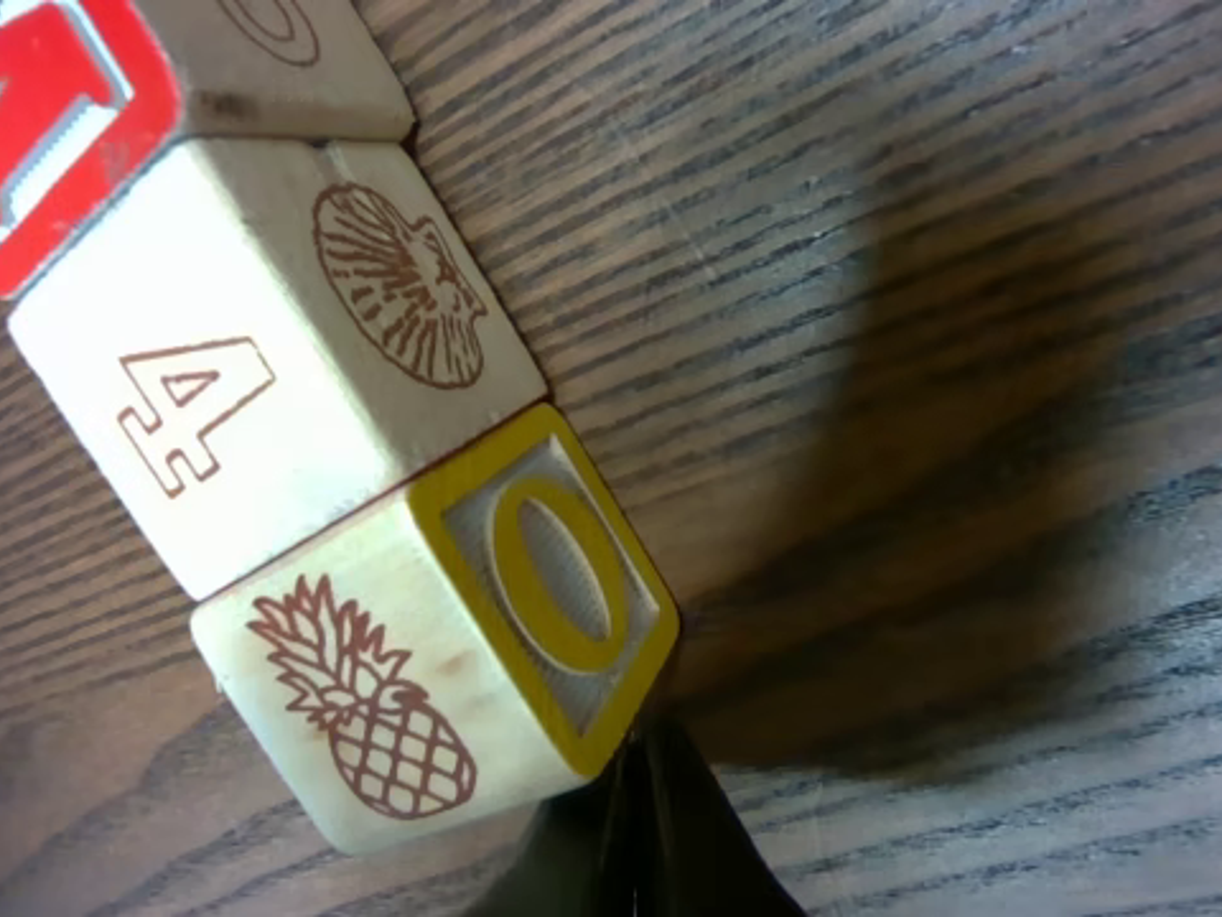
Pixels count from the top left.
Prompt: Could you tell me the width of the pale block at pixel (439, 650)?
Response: 28 millimeters

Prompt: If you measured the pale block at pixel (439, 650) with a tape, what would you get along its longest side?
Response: 41 millimeters

